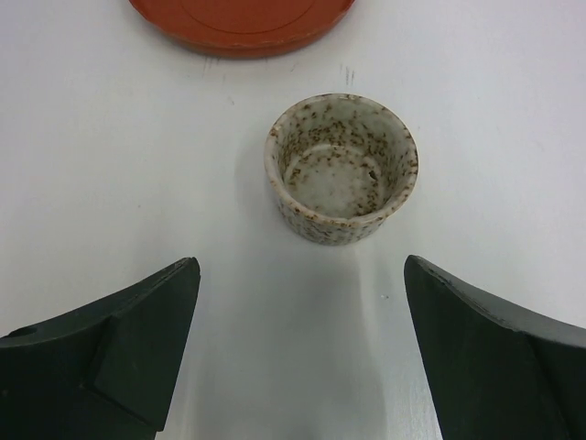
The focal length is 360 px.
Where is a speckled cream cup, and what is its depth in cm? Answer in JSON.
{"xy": [342, 162], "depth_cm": 20.2}
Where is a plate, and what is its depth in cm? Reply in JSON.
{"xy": [221, 27], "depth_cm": 24.9}
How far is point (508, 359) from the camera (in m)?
0.07
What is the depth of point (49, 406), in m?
0.07
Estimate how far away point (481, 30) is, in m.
0.26
